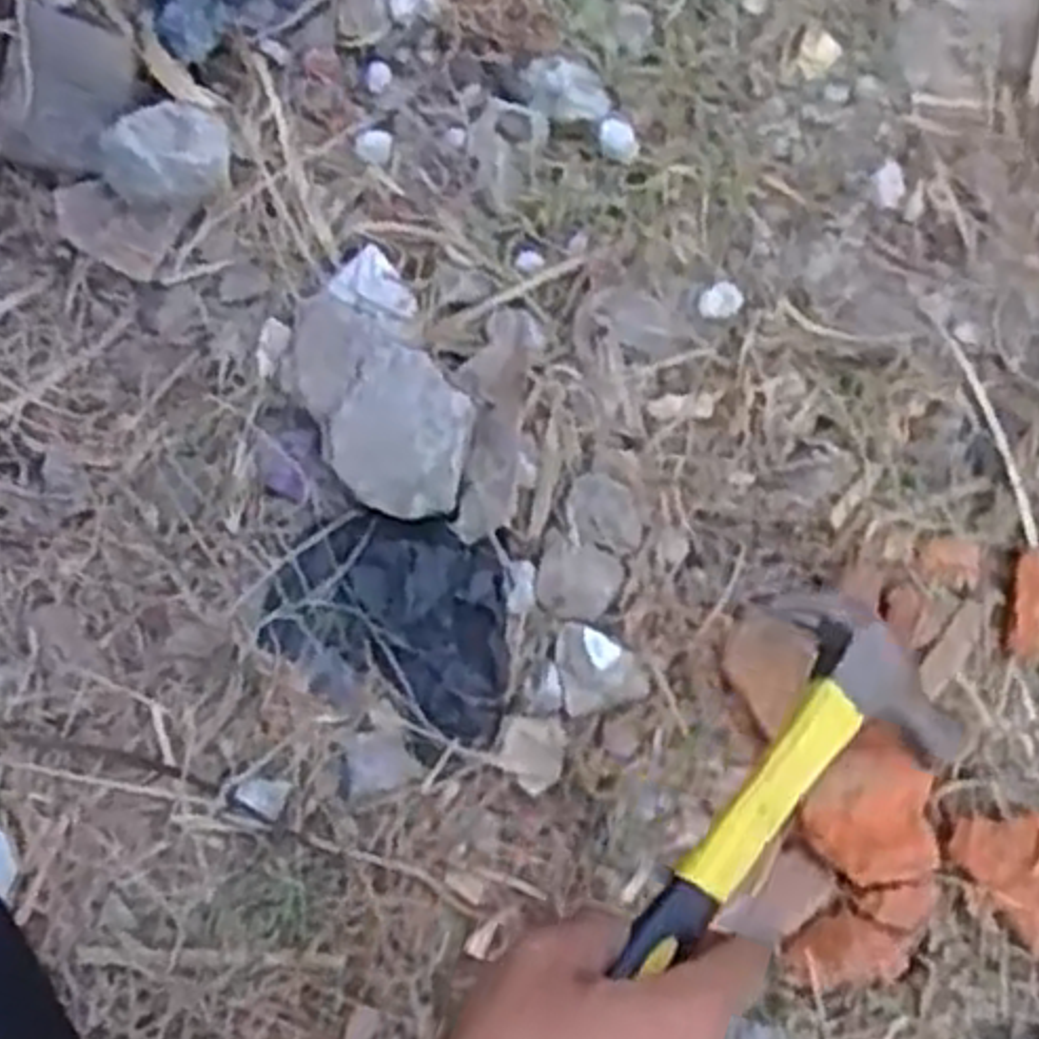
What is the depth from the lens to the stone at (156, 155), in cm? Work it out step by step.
Edges: (99, 155), (231, 155)
Real size parallel to the image plane ≈ 5.8 cm
Apparent size = 231 - 99 = 132 px
Focal length ≈ 1390 px
Depth = focal length * real size / apparent size = 1390 * 5.8 / 132 = 61.1 cm
